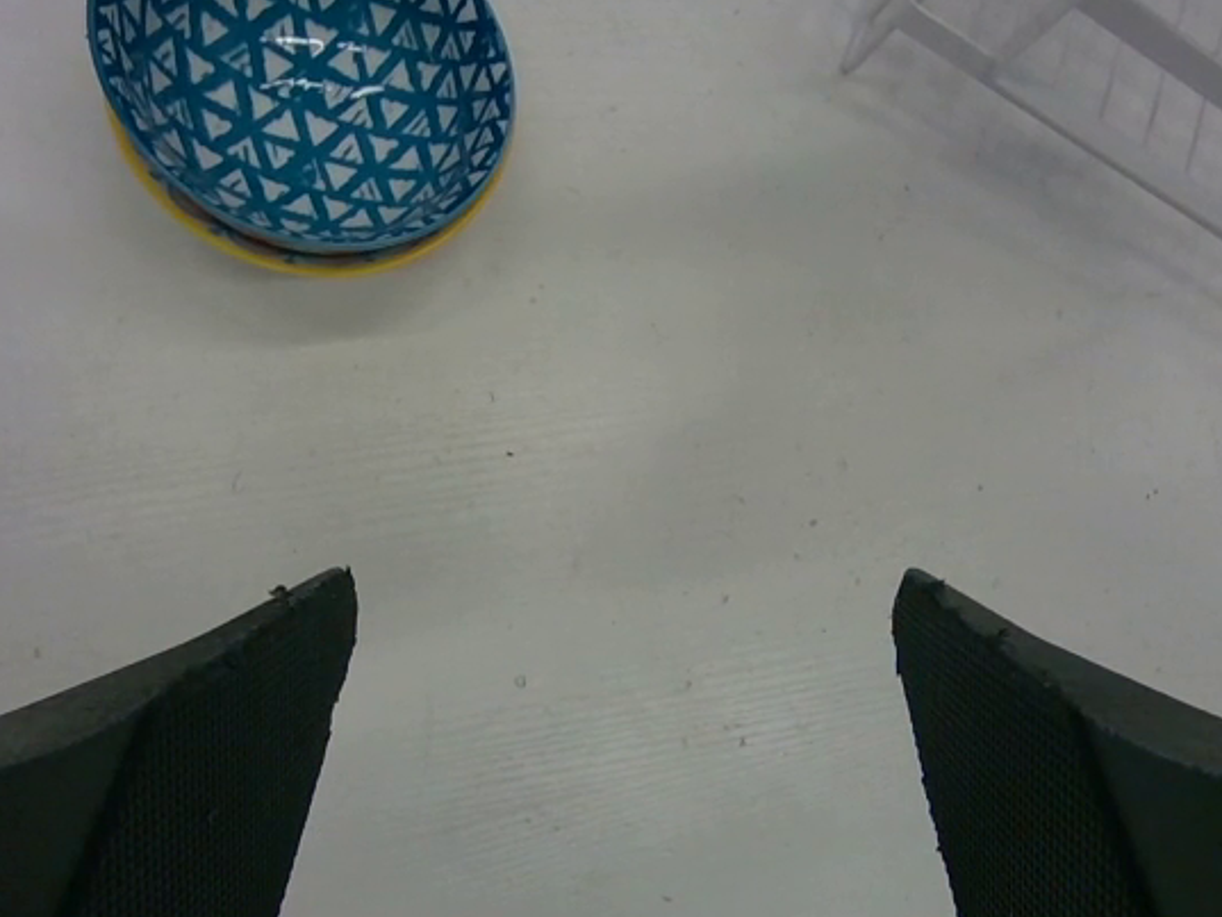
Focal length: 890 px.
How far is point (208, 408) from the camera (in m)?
0.300
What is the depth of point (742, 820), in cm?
34.4
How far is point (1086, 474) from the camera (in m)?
0.419
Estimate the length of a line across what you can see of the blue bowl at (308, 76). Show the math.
Real span ≈ 11.6 cm
Opposite edges: (105, 91), (513, 91)
Span in the image = 513 - 105 = 408 px
